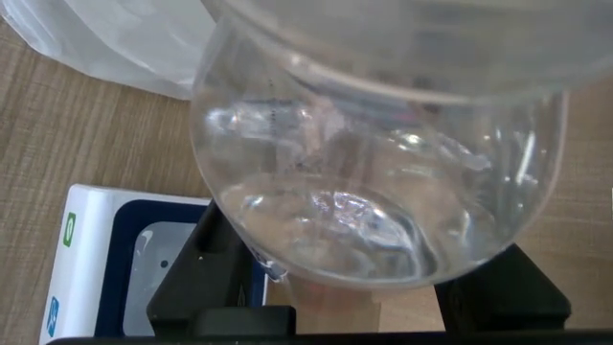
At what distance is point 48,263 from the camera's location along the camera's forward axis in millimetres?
177

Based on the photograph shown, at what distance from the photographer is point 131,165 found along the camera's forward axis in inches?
8.12

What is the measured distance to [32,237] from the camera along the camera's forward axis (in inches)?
6.84

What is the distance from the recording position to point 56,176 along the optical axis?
182 mm

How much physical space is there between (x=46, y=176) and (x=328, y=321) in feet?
0.91

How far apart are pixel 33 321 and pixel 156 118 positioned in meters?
0.14

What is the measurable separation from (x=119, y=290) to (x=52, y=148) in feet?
0.32

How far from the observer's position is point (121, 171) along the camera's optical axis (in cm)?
20.2

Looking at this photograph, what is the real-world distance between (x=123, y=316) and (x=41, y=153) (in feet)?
0.35

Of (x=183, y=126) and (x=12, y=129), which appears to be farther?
(x=183, y=126)

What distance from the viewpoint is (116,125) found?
0.664 ft

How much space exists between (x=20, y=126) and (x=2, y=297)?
0.307ft

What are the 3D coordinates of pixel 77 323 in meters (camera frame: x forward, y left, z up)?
(0.139, 0.104, -0.069)

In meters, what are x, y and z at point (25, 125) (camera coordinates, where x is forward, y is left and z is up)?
(0.174, 0.159, 0.026)

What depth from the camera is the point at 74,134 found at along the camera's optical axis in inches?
7.39

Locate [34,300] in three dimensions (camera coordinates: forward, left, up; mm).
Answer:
(174, 153, -73)

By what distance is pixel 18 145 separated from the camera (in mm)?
171

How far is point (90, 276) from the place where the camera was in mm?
142

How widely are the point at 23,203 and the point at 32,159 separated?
0.99 inches
